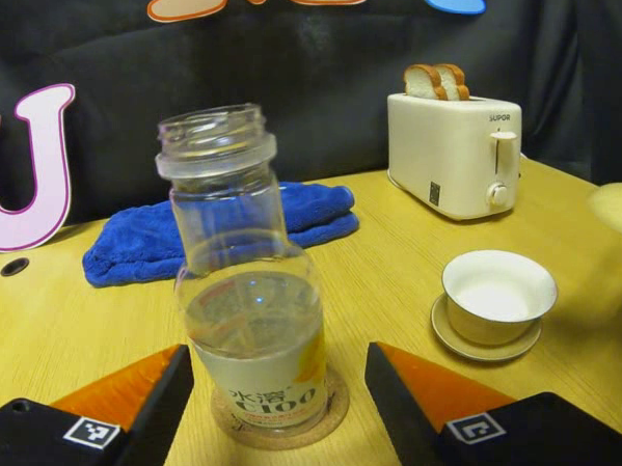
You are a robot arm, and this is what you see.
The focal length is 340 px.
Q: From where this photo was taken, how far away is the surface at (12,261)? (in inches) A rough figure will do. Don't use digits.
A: fifteen inches
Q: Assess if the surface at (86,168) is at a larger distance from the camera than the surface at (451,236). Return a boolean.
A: true
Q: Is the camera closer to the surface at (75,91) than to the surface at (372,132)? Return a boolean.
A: true
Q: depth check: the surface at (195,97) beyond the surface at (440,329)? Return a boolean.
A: true
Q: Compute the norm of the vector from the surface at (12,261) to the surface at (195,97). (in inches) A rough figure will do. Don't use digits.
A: seventeen inches
